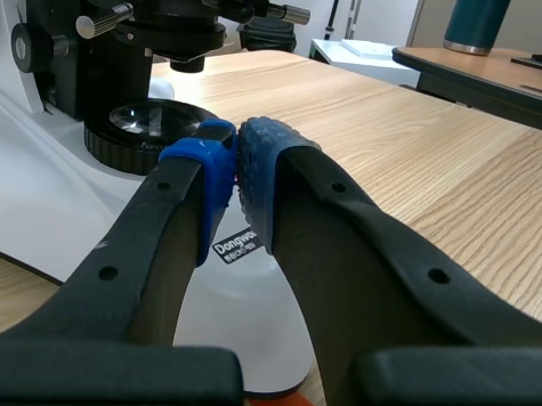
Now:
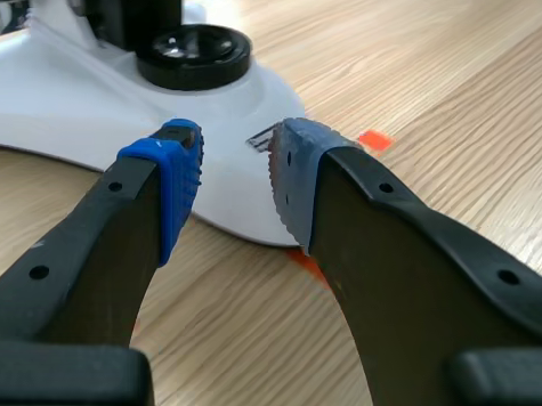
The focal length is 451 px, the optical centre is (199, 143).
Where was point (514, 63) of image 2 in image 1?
[488, 180]
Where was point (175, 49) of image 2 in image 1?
[135, 124]
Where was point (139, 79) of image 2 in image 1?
[86, 155]
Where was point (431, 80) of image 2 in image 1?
[409, 190]
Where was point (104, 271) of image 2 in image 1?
on the gripper
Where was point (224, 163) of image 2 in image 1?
hidden
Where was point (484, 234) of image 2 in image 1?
hidden
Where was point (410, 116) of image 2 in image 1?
hidden
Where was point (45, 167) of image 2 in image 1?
out of view
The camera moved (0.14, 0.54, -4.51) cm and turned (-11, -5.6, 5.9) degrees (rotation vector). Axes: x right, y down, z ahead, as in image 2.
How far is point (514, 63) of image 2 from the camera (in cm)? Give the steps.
Same point in image 1: (488, 180)
Lens distortion: small
With the camera's turn undone = (488, 180) rotated by (11, 5.6, -5.9) degrees = (556, 58)
Shift in x = 556 - 514 = 42 px
Pixels from centre = 556 - 199 = 357 px
Depth = (focal length * move right - pixels from centre * move ahead) / shift = (451 * 0.14 - 357 * (-4.51)) / 42 = (63.14 - (-1610.07)) / 42 = 1673.21 / 42 = 39.8 cm
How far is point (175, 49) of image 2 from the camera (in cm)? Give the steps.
Same point in image 1: (135, 124)
Lens distortion: small
With the camera's turn undone = (135, 124) rotated by (11, 5.6, -5.9) degrees = (172, 41)
Shift in y = 41 - 49 = -8 px, too small to triangulate
Depth ~ 23.8 cm
